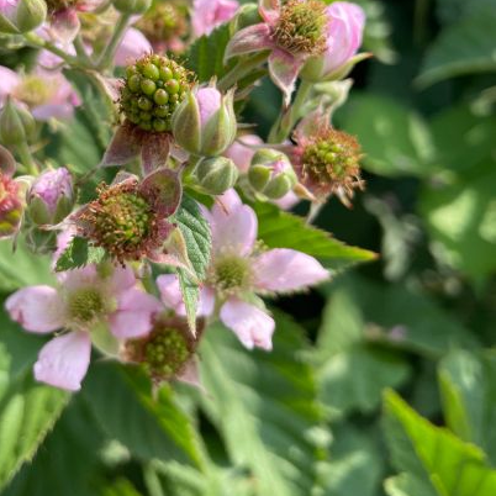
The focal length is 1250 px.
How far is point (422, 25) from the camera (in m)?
0.399
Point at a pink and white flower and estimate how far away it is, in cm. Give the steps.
Location: (243, 273)
Endpoints: (223, 194), (264, 348)
Span in pixels = sqrt((264 - 223)**2 + (348 - 194)**2) = 159 px
True span ~ 2.9 cm
Depth = focal length * true span / span in pixels = 1250 * 2.9 / 159 = 22.8 cm
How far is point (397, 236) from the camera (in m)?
0.365
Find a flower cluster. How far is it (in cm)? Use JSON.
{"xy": [149, 162], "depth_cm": 21.1}
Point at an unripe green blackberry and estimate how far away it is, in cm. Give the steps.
Location: (153, 91)
Endpoints: (140, 127), (167, 58)
Span in pixels = sqrt((167 - 140)**2 + (127 - 58)**2) = 74 px
True span ~ 1.2 cm
Depth = focal length * true span / span in pixels = 1250 * 1.2 / 74 = 20.3 cm
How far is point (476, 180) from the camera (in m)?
0.368
